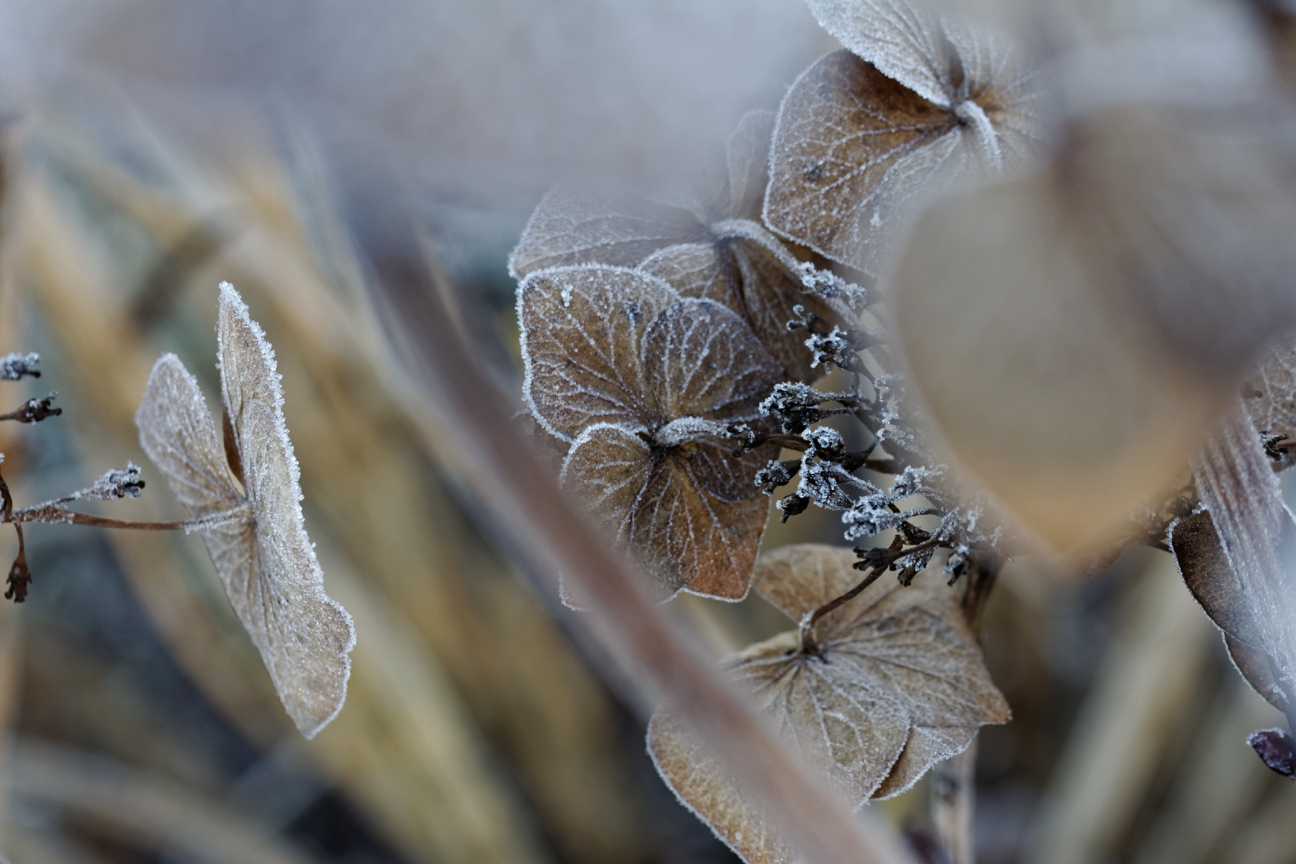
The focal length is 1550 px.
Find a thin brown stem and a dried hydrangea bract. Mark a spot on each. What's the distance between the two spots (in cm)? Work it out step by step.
Thin brown stem: at (78, 517), depth ≈ 11.0 cm
Dried hydrangea bract: at (253, 516), depth ≈ 11.3 cm
Offset across the image ≈ 1.2 cm
Depth offset = 11.3 - 11.0 = 0.3 cm
Distance = √(offset across the image² + depth offset²) = √(1.2² + 0.3²) = 1.2 cm
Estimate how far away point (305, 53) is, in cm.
8.2
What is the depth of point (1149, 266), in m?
0.079
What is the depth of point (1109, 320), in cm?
7.8
